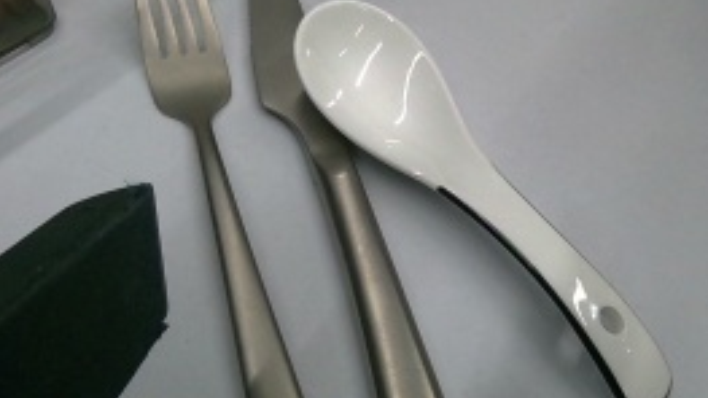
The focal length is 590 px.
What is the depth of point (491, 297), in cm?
14.5
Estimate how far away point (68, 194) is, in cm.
15.1
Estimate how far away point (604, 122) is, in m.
0.190
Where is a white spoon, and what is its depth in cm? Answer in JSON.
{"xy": [367, 68], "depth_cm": 16.8}
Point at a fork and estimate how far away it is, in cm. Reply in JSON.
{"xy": [189, 79], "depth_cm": 17.7}
